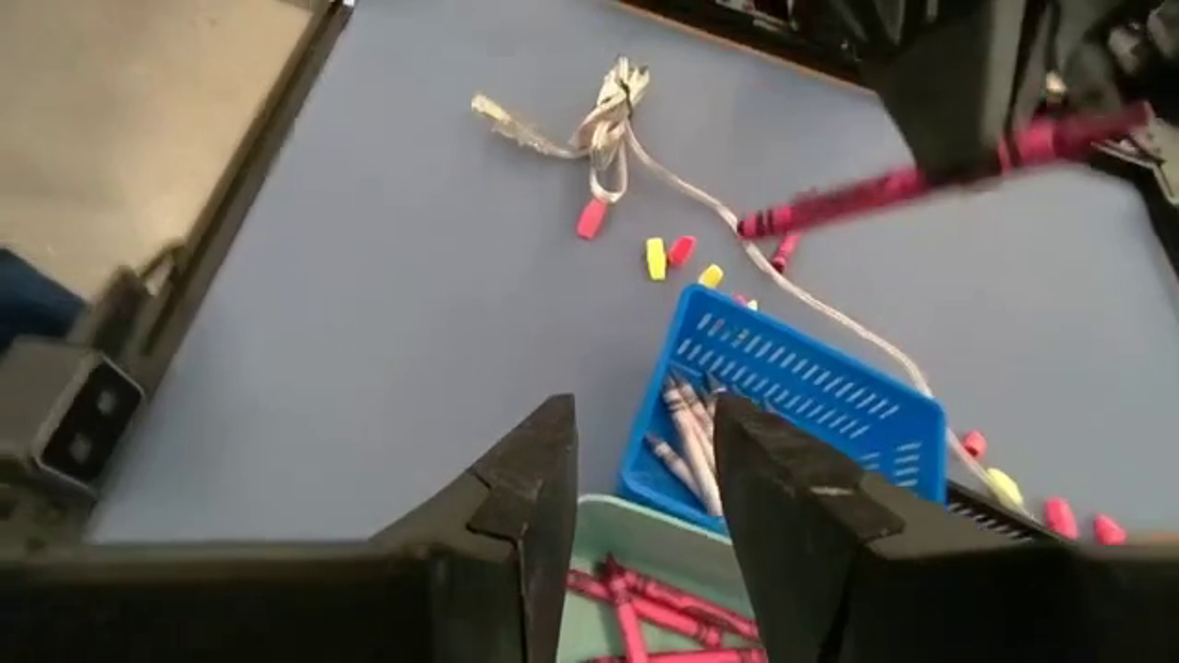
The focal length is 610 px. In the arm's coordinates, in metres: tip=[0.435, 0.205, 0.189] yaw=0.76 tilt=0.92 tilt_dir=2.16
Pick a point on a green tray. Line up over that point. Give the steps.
Green tray: pixel (656, 544)
Where the gripper would land: (519, 587)
Error right in the image ≈ 0.054 m
Error up in the image ≈ 0.015 m
Image right, in the arm's axes = (cos(yaw), sin(yaw)) = (cos(0.76), sin(0.76)) = (0.725, 0.689)
Image up, in the arm's axes = (-sin(yaw), cos(yaw)) = (-0.689, 0.725)
Move = error right × image right + error up × image up = 0.054 × (0.725, 0.689) + 0.015 × (-0.689, 0.725) = (0.029, 0.048) m
New position = tip + move = (0.435, 0.205) + (0.029, 0.048) = (0.464, 0.253) m
Distance to move = √(0.029² + 0.048²) = 0.056 m
Already lined up (within 0.02 m)? 0.056 ≥ 0.02, so no
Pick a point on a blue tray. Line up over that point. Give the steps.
Blue tray: pixel (861, 411)
Where the gripper would land: (519, 587)
Error right in the image ≈ 0.177 m
Error up in the image ≈ 0.092 m
Image right, in the arm's axes = (cos(yaw), sin(yaw)) = (cos(0.76), sin(0.76)) = (0.725, 0.689)
Image up, in the arm's axes = (-sin(yaw), cos(yaw)) = (-0.689, 0.725)
Move = error right × image right + error up × image up = 0.177 × (0.725, 0.689) + 0.092 × (-0.689, 0.725) = (0.065, 0.189) m
New position = tip + move = (0.435, 0.205) + (0.065, 0.189) = (0.500, 0.394) m
Distance to move = √(0.065² + 0.189²) = 0.200 m
Already lined up (within 0.02 m)? 0.200 ≥ 0.02, so no
